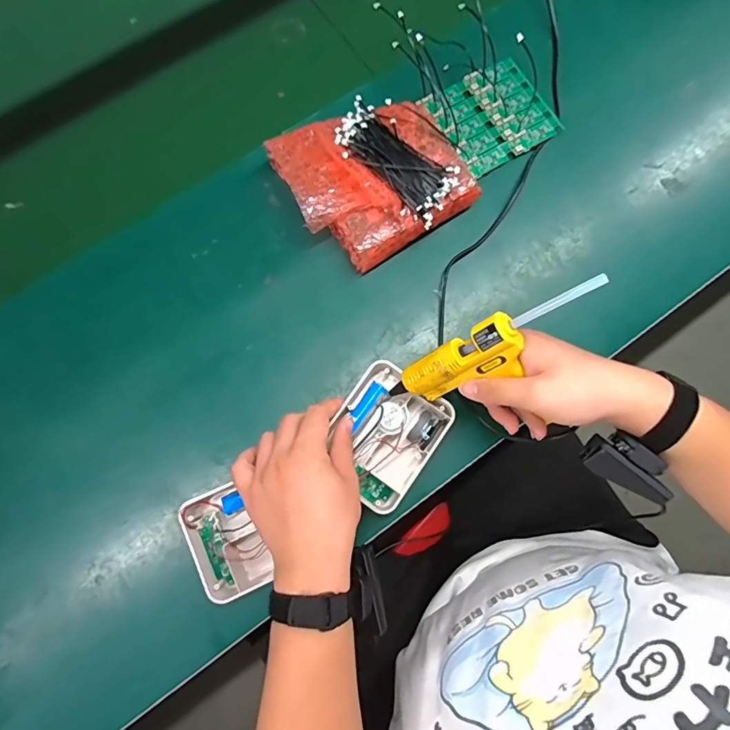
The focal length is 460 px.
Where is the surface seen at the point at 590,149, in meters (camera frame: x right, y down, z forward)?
(0.273, -0.260, 0.551)

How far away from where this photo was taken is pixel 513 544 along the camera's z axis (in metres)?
0.54

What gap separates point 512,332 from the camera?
1.221 feet

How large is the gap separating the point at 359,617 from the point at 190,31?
2.701 ft

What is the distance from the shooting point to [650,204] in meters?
0.55

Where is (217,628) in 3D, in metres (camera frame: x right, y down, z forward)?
(-0.144, 0.256, 0.445)

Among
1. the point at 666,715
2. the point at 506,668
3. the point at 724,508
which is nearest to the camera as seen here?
the point at 666,715

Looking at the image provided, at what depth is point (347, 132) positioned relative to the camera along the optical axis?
499 millimetres

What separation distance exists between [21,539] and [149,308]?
26.8 centimetres

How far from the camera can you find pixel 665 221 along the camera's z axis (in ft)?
1.80

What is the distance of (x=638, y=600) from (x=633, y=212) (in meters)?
0.43

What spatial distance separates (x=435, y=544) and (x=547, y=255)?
16.60 inches

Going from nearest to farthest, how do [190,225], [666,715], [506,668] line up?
1. [666,715]
2. [506,668]
3. [190,225]

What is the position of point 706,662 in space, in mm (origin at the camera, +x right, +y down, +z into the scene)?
(191, 167, 255)

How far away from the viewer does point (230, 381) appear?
0.50m

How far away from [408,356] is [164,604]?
1.160 feet

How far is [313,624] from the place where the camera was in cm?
34.3

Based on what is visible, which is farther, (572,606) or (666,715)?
(572,606)

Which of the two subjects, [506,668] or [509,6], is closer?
[506,668]

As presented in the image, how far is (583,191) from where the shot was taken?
0.55m

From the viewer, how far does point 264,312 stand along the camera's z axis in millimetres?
514

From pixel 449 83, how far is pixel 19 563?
72.4 cm
